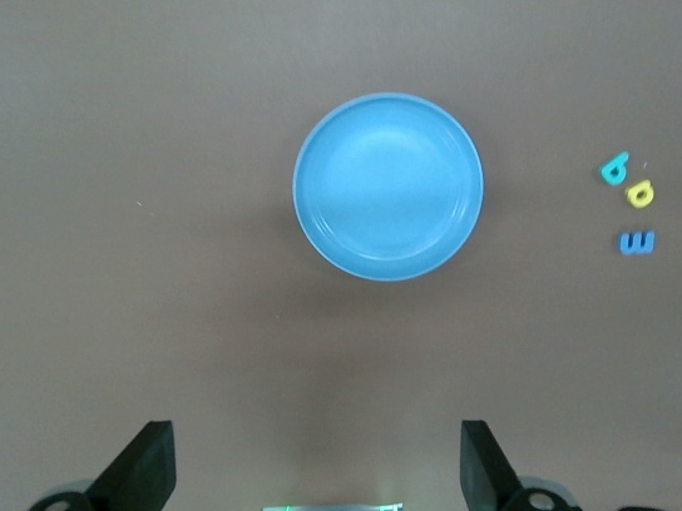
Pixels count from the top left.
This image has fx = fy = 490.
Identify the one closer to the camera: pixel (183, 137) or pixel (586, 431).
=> pixel (183, 137)
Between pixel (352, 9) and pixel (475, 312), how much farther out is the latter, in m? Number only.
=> 0.093
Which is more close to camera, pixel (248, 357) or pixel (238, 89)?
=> pixel (238, 89)
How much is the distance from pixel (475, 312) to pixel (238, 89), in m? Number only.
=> 0.363
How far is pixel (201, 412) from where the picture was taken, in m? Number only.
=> 0.631
